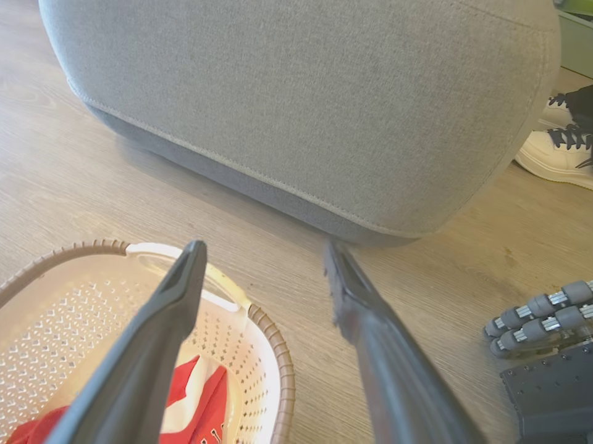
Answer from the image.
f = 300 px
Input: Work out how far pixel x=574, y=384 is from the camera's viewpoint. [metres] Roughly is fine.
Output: roughly 0.29 metres
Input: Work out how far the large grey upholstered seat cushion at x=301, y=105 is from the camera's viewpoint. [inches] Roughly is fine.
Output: roughly 11 inches
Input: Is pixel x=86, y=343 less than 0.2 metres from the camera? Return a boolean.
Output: false
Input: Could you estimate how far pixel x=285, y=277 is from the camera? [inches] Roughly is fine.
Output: roughly 17 inches
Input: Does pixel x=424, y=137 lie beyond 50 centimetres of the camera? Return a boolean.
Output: false
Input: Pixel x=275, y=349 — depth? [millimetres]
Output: roughly 224 millimetres
